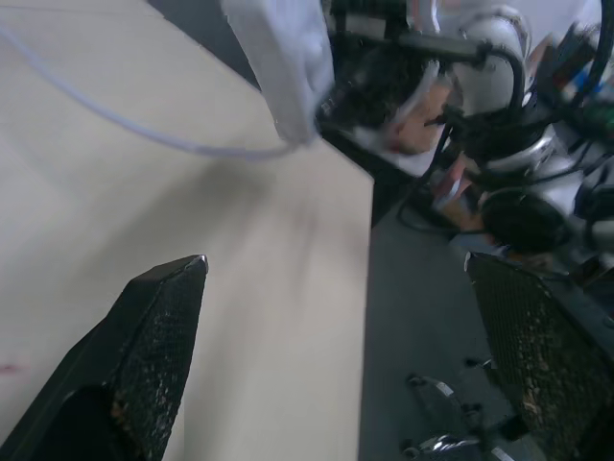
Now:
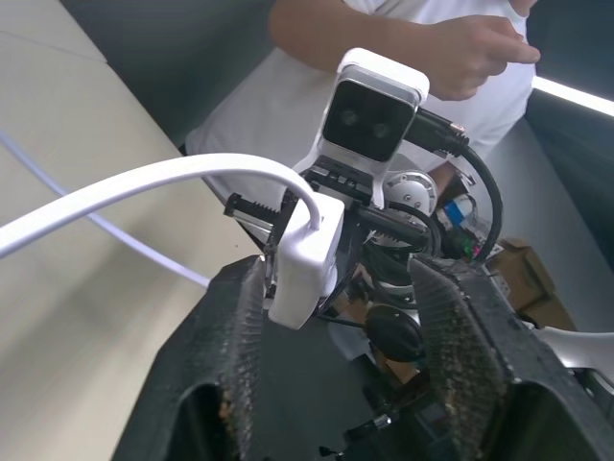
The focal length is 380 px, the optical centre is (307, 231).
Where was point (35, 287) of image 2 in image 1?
[132, 247]
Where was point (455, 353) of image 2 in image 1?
on the gripper
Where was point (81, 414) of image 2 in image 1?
[198, 354]
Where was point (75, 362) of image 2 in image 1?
hidden
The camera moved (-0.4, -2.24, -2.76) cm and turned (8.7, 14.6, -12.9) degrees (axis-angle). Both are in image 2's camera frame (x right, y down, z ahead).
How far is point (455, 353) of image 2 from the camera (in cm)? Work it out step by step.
In image 1: it moves with the camera, so can't triangulate
Estimated depth ≈ 7.2 cm
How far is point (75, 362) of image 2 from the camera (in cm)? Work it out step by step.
In image 1: hidden, so can't triangulate
Estimated depth ≈ 21.9 cm
